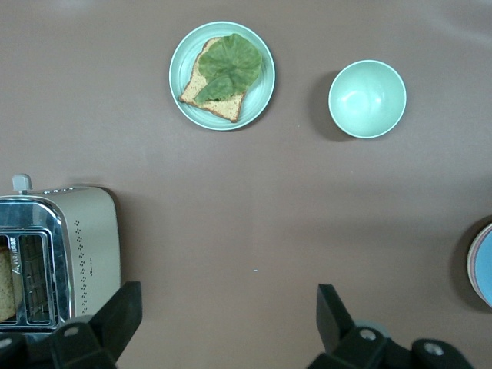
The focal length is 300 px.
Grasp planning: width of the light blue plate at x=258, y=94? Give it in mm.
198 mm.
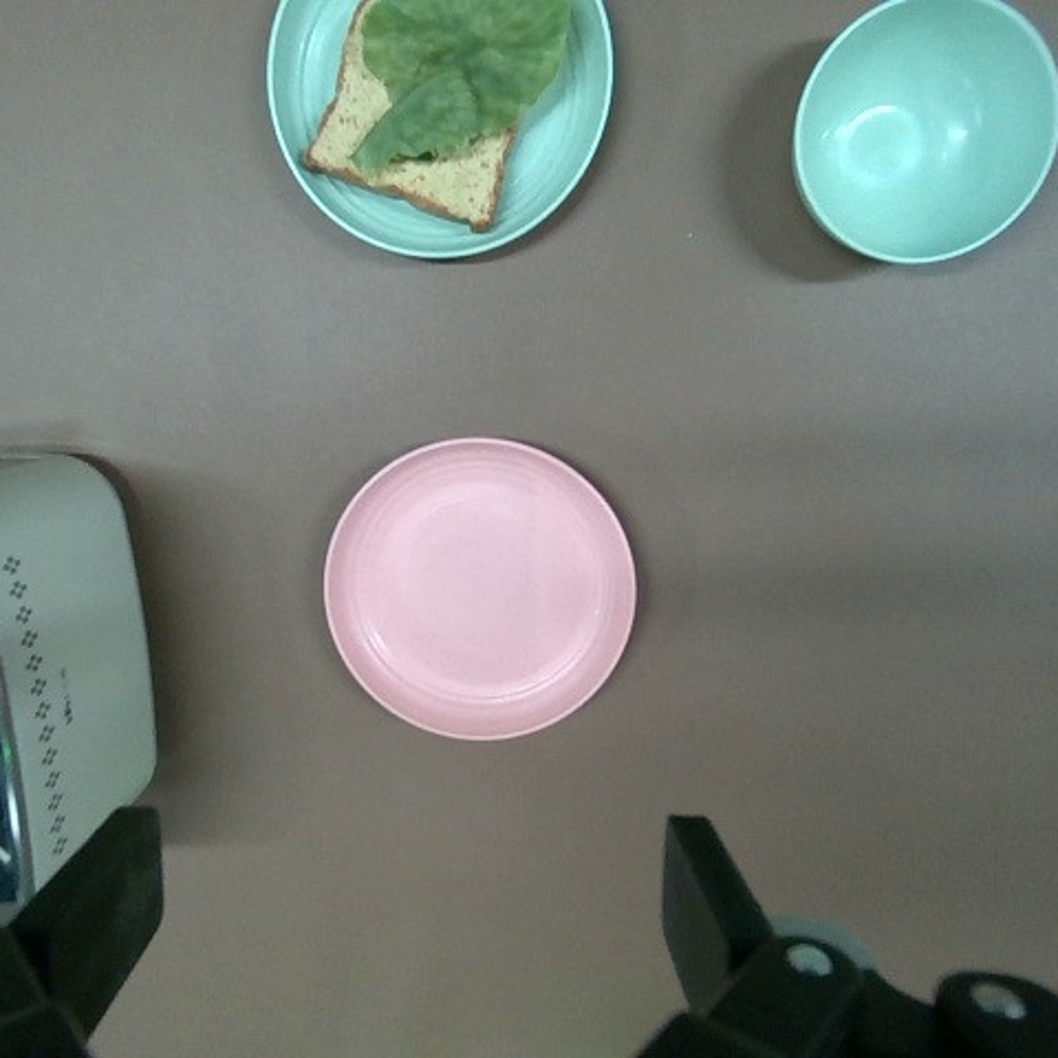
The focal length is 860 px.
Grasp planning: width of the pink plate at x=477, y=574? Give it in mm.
200 mm.
